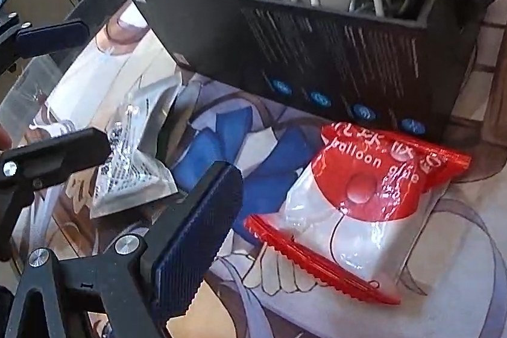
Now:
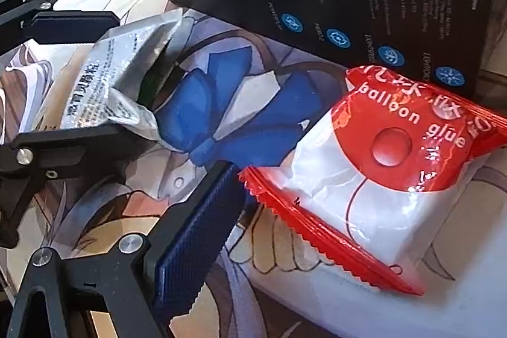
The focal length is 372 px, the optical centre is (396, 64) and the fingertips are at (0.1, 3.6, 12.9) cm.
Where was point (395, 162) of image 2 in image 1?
[364, 199]
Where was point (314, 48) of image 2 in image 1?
[304, 106]
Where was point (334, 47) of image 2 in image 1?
[319, 106]
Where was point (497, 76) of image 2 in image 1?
[461, 120]
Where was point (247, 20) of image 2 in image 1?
[246, 83]
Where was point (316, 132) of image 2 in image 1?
[301, 181]
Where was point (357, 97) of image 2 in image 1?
[330, 150]
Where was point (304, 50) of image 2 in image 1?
[296, 108]
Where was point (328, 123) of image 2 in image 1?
[310, 173]
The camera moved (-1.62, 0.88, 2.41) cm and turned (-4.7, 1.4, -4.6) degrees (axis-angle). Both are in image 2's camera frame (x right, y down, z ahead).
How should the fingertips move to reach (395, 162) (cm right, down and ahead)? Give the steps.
In image 1: (364, 199)
Lens distortion: small
Without the rotation = (364, 199) rotated by (4.7, -1.4, 4.6) degrees = (346, 162)
Parallax in x = 346 - 395 = -49 px
Pixels from centre = 346 - 396 = -50 px
Depth = (focal length * move right - pixels from centre * move ahead) / parallax = (372 * (-1.62) - (-50) * 2.41) / (-49) = (-602.64 - (-120.5)) / (-49) = -482.14 / (-49) = 9.8 cm
Right of the camera = (x - centre x) * depth / focal length = (395 - 396) * 9.8 / 372 = 0.0 cm
Down from the camera = (y - centre y) * depth / focal length = (162 - 64) * 9.8 / 372 = 2.6 cm
Offset = (right, down, depth) - fingertips = (0.0, 2.6, 9.8) - (0.1, 3.6, 12.9) = (-0.1, -1.0, -3.1) cm
Would the fingertips close on that exact spot? maybe
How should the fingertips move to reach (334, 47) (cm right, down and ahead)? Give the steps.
In image 1: (319, 106)
Lens distortion: small
Without the rotation = (319, 106) rotated by (4.7, -1.4, 4.6) degrees = (308, 69)
Parallax in x = 308 - 334 = -26 px
Pixels from centre = 308 - 396 = -88 px
Depth = (focal length * move right - pixels from centre * move ahead) / parallax = (372 * (-1.62) - (-88) * 2.41) / (-26) = (-602.64 - (-212.08)) / (-26) = -390.56 / (-26) = 15.0 cm
Right of the camera = (x - centre x) * depth / focal length = (334 - 396) * 15.0 / 372 = -2.5 cm
Down from the camera = (y - centre y) * depth / focal length = (47 - 64) * 15.0 / 372 = -0.7 cm
Offset = (right, down, depth) - fingertips = (-2.5, -0.7, 15.0) - (0.1, 3.6, 12.9) = (-2.6, -4.3, 2.1) cm
Would the fingertips close on that exact spot? no
